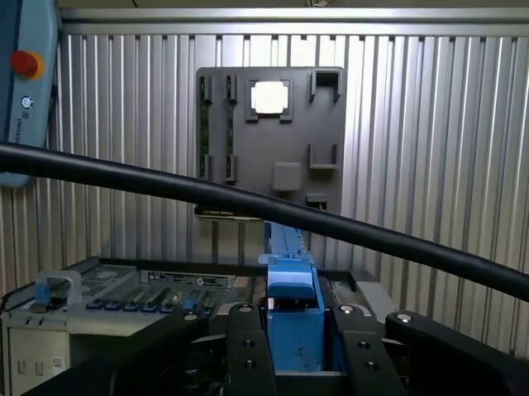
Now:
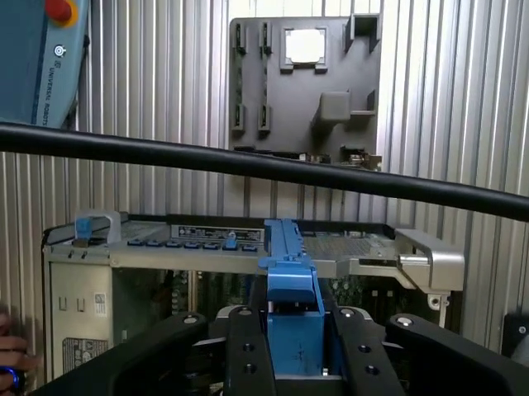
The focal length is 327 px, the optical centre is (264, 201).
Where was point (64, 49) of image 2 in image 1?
[31, 101]
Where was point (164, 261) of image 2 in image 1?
[118, 328]
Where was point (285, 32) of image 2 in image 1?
[250, 84]
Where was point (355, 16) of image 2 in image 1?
[317, 72]
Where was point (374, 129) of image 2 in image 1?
[338, 180]
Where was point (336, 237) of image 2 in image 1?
hidden
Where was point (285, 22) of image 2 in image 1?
[250, 73]
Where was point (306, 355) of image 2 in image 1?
moved
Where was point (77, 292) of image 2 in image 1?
[35, 356]
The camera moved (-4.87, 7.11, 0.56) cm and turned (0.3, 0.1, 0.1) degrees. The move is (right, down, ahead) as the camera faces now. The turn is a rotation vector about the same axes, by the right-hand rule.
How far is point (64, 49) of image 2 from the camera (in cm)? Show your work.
Same point in image 1: (31, 101)
Lens distortion: small
With the camera's turn undone = (31, 101) rotated by (-0.3, -0.1, -0.1) degrees = (30, 103)
Disparity in y = 103 - 49 = 54 px
Pixels from centre = 103 - 201 = -98 px
Depth = (focal length × move down - pixels from centre × move ahead) / disparity = (327 × 7.11 - (-98) × 0.56) / 54 = (2324.97 - (-54.88)) / 54 = 2379.85 / 54 = 44.1 cm
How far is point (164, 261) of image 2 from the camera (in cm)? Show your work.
Same point in image 1: (118, 328)
Lens distortion: small
With the camera's turn undone = (118, 328) rotated by (-0.3, -0.1, -0.1) degrees = (117, 330)
Disparity in y = 330 - 261 = 69 px
Pixels from centre = 330 - 201 = 129 px
Depth = (focal length × move down - pixels from centre × move ahead) / disparity = (327 × 7.11 - 129 × 0.56) / 69 = (2324.97 - 72.24) / 69 = 2252.73 / 69 = 32.6 cm
